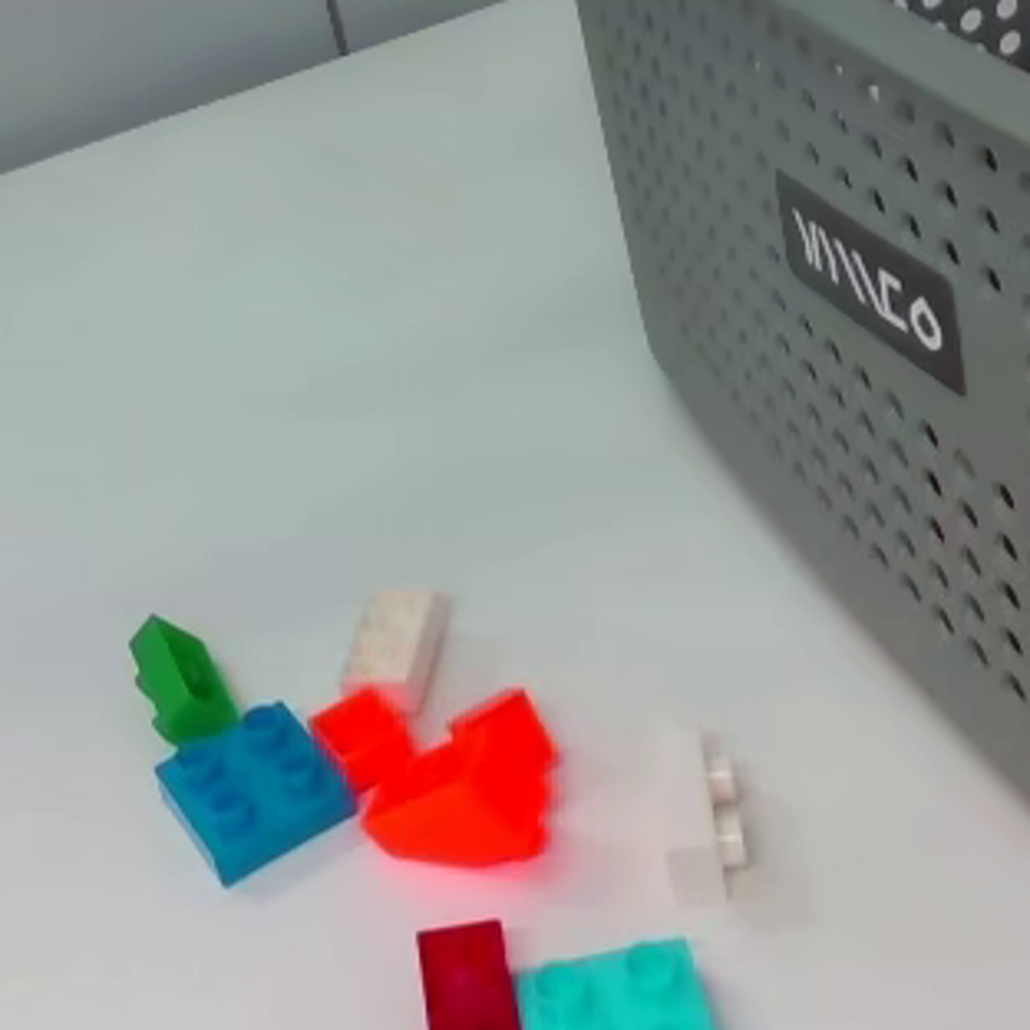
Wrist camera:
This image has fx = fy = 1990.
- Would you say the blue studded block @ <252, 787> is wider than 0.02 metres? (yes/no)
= Yes.
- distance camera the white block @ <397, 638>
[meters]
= 0.435
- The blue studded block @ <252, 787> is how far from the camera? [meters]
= 0.409
